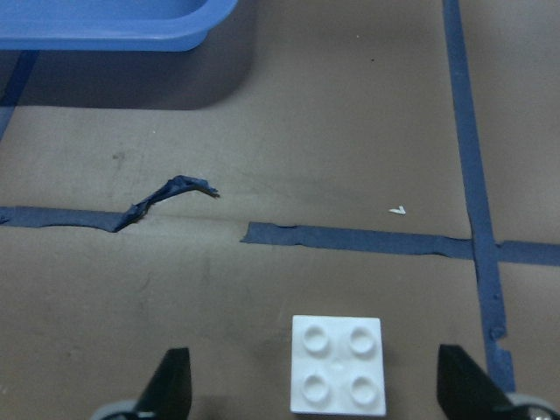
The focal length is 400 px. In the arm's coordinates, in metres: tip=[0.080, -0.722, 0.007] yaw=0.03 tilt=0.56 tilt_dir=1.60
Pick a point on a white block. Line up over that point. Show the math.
White block: at (337, 350)
Spot straight below the gripper: (312, 359)
Offset right in the picture ≈ 0.008 m
Offset up in the picture ≈ 0.001 m
Picture right, in the arm's axes = (cos(yaw), sin(yaw)) = (cos(0.03), sin(0.03)) = (1.000, 0.030)
Picture up, in the arm's axes = (-sin(yaw), cos(yaw)) = (-0.030, 1.000)
Move = offset right * picture right + offset up * picture up = 0.008 * (1.000, 0.030) + 0.001 * (-0.030, 1.000) = (0.008, 0.001) m
Target = tip + move = (0.080, -0.722) + (0.008, 0.001) = (0.088, -0.721) m
Distance to move = sqrt(0.008^2 + 0.001^2) = 0.008 m
Already lined up (within 0.02 m)? 0.008 < 0.02, so yes
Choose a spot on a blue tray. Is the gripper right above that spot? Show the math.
Blue tray: at (117, 25)
Spot straight below the gripper: (312, 359)
Offset right in the picture ≈ -0.088 m
Offset up in the picture ≈ 0.146 m
Picture right, in the arm's axes = (cos(yaw), sin(yaw)) = (cos(0.03), sin(0.03)) = (1.000, 0.030)
Picture up, in the arm's axes = (-sin(yaw), cos(yaw)) = (-0.030, 1.000)
Move = offset right * picture right + offset up * picture up = -0.088 * (1.000, 0.030) + 0.146 * (-0.030, 1.000) = (-0.092, 0.143) m
Target = tip + move = (0.080, -0.722) + (-0.092, 0.143) = (-0.012, -0.579) m
Distance to move = sqrt((-0.092)^2 + 0.143^2) = 0.170 m
Lined up (within 0.02 m)? 0.170 >= 0.02, so no
